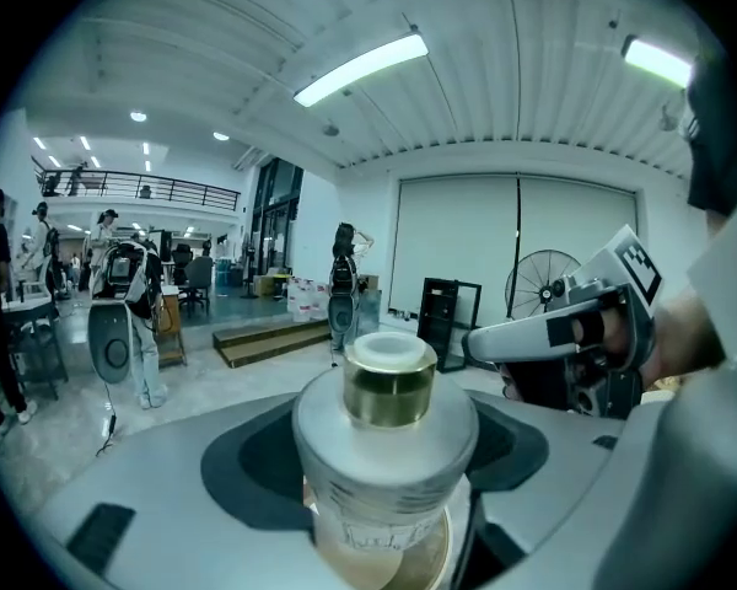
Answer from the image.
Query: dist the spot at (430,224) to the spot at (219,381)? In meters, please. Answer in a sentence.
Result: The 3D distance between the spot at (430,224) and the spot at (219,381) comes to 3.16 meters.
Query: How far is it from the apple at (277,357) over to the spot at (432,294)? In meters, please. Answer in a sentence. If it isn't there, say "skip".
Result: skip
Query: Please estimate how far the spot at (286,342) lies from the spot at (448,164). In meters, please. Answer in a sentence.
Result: Measured point to point, the spot at (286,342) and the spot at (448,164) are 3.20 meters apart.
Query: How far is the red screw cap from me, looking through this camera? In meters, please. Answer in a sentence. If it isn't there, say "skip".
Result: skip
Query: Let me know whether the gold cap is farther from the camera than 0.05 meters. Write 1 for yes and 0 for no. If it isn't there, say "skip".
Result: 1
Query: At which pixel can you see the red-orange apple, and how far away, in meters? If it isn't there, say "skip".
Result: skip
